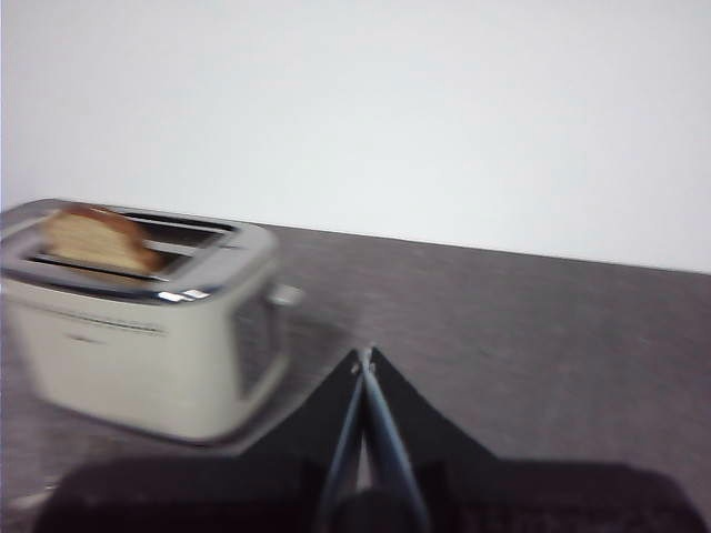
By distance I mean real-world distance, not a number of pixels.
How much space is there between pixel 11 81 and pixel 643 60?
1.056 meters

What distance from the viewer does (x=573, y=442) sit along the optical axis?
18.84 inches

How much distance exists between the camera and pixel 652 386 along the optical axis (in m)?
0.541

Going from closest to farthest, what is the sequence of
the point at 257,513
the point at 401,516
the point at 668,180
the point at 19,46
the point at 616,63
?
the point at 257,513 < the point at 401,516 < the point at 616,63 < the point at 668,180 < the point at 19,46

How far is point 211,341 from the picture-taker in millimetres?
423

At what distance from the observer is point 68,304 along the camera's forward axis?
430 mm

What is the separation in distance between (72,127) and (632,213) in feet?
3.211

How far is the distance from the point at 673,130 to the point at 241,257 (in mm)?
601

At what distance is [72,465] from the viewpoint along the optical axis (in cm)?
46.8

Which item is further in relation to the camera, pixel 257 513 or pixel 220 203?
pixel 220 203

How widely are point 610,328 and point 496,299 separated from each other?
145 millimetres

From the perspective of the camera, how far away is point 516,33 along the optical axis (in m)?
0.681

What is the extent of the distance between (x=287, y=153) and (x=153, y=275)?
477 mm

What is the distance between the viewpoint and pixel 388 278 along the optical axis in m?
0.756

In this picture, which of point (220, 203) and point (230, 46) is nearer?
point (230, 46)

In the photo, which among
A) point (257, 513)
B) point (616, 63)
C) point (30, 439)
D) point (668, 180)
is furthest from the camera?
point (668, 180)

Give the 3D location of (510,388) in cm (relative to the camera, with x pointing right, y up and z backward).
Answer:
(15.8, -13.4, -54.4)

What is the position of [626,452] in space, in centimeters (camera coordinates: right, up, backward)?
(24.2, -17.4, -46.6)

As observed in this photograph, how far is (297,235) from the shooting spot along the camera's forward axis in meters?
0.893

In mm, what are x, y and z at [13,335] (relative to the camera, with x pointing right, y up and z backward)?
(-454, -92, -651)

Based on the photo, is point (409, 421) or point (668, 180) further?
point (668, 180)

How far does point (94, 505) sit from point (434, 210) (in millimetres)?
793

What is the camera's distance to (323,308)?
2.266ft
